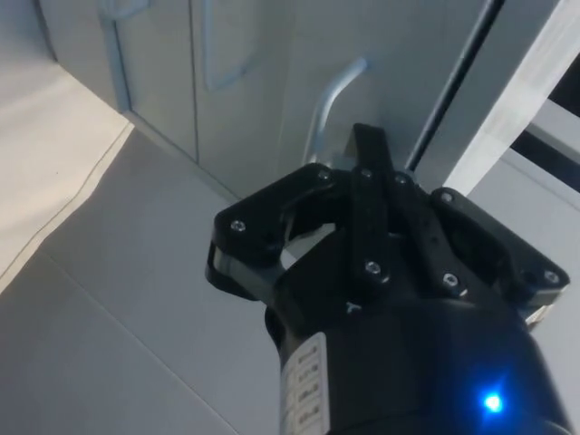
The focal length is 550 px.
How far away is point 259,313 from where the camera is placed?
1.198m

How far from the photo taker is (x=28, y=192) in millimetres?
564

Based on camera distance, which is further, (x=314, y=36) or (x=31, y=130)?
(x=31, y=130)

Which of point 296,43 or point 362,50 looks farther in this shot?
point 296,43

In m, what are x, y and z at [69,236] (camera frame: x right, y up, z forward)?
(-0.528, -0.023, 1.317)

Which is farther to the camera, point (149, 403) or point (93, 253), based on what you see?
point (93, 253)

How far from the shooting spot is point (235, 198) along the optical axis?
423 mm

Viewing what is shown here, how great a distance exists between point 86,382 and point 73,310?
167 mm

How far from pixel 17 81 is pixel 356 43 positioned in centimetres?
35.5

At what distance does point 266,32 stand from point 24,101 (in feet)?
1.026

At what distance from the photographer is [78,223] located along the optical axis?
1317 mm

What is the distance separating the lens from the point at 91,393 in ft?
4.073

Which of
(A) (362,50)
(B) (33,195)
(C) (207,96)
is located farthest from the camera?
(B) (33,195)

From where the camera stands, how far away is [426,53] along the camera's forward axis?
209mm

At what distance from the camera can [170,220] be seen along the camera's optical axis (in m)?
1.268

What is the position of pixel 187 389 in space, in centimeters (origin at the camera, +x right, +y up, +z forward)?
(-22.7, -35.1, 119.8)

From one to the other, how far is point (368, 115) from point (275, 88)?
0.218ft

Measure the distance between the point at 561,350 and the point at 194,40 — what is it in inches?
40.08

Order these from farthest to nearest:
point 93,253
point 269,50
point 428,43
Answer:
1. point 93,253
2. point 269,50
3. point 428,43

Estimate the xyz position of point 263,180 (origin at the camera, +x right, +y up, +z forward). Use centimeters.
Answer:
(-1.9, 3.1, 37.2)

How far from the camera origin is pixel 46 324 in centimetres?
129.2

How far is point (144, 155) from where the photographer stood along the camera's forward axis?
1304 millimetres

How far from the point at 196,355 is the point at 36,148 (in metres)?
0.762
